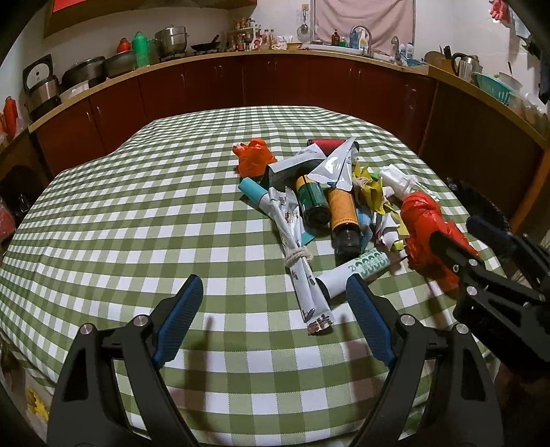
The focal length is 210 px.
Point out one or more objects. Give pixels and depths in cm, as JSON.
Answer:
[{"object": "red bag", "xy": [421, 220], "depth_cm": 14.2}]

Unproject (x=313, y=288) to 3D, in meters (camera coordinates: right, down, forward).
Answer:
(0.024, 0.042, 0.130)

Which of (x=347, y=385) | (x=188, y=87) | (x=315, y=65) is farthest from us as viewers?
(x=315, y=65)

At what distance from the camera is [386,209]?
174mm

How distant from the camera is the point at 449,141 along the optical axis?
491mm

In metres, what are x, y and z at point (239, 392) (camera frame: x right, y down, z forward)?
(-0.021, 0.099, 0.093)

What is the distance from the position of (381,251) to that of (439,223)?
5.5 cm

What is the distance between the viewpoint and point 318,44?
1.599m

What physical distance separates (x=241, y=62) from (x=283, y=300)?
213.4 cm

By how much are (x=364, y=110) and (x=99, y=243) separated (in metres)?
1.859

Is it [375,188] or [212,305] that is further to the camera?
[375,188]

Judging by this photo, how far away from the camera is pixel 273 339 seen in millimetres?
118

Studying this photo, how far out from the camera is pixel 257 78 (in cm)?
164.0

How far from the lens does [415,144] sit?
597mm

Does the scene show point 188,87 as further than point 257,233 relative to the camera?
Yes

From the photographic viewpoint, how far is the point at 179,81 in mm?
1118

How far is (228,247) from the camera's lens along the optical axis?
0.561 feet

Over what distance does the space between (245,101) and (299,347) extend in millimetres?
2188
